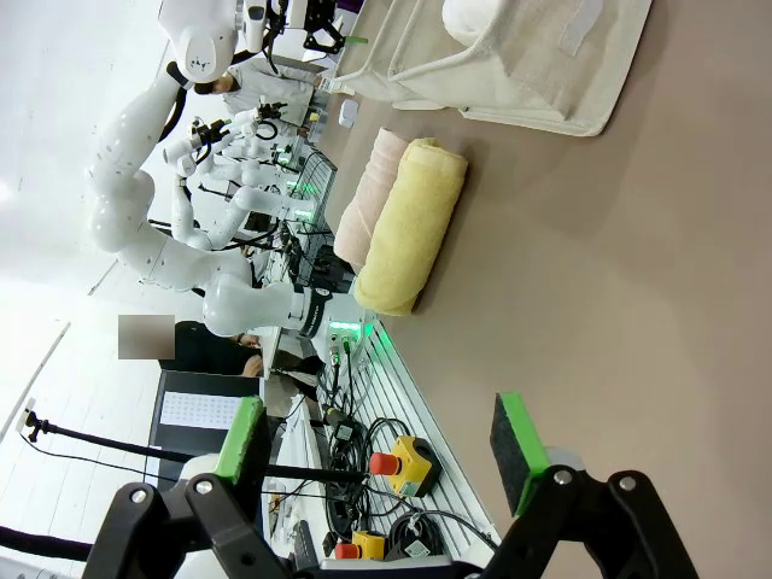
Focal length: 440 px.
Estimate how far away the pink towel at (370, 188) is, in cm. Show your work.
Actual span ≈ 21.1 cm
Edge pixels: (345, 259), (392, 132)
Span in the image = √((392 - 345)² + (259 - 132)²) = 135 px
Depth = focal length × actual span / span in the image = 440 × 21.1 / 135 = 68.8 cm
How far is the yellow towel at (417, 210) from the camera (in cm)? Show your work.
Actual span ≈ 20.8 cm
Edge pixels: (378, 312), (441, 149)
Span in the image = √((441 - 378)² + (312 - 149)²) = 175 px
Depth = focal length × actual span / span in the image = 440 × 20.8 / 175 = 52.3 cm
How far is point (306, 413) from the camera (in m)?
1.31
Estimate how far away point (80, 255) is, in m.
4.14
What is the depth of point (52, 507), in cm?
184.1
